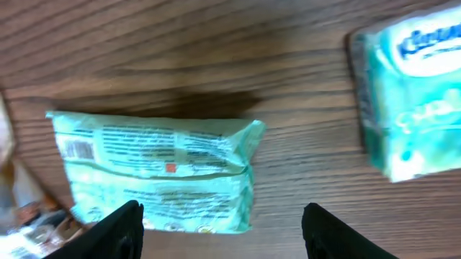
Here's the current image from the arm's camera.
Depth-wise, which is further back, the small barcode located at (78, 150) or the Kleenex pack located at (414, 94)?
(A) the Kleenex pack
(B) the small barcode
B
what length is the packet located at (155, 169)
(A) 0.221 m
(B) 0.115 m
B
